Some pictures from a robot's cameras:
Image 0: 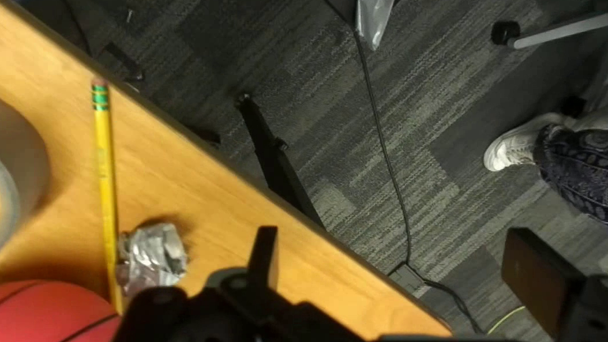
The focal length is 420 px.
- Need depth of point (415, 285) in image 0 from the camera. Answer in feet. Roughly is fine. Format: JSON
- {"estimate_ft": 5}
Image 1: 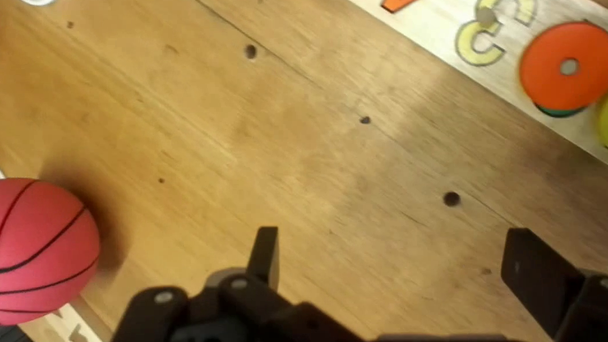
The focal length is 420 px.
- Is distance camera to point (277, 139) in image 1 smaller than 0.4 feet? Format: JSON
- {"estimate": false}
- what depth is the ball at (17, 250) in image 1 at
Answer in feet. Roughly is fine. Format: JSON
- {"estimate_ft": 1}
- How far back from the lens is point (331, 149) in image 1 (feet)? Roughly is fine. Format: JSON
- {"estimate_ft": 1}
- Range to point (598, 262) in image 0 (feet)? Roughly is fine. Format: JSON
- {"estimate_ft": 6}
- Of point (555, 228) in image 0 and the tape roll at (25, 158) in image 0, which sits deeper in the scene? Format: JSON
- {"estimate": "point (555, 228) in image 0"}
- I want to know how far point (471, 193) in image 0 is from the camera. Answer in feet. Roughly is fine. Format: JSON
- {"estimate_ft": 5}
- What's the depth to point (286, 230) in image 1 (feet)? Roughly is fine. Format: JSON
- {"estimate_ft": 1}
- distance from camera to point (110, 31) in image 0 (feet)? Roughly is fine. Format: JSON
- {"estimate_ft": 3}
